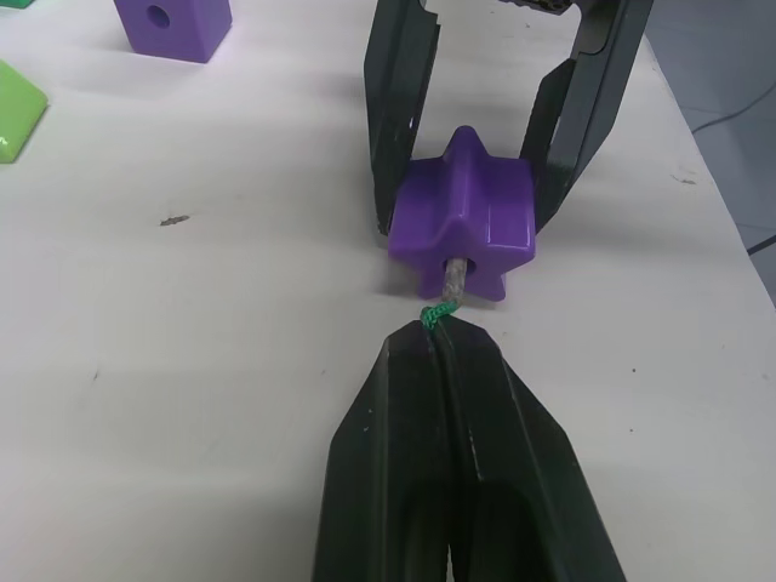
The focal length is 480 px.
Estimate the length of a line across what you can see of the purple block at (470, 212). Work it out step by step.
True span ≈ 3.2 cm
Edges: (394, 210), (533, 215)
Span in pixels = √((533 - 394)² + (215 - 210)²) = 139 px
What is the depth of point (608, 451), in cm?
10.2
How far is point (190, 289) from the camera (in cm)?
11.8
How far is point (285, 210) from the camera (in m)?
0.134
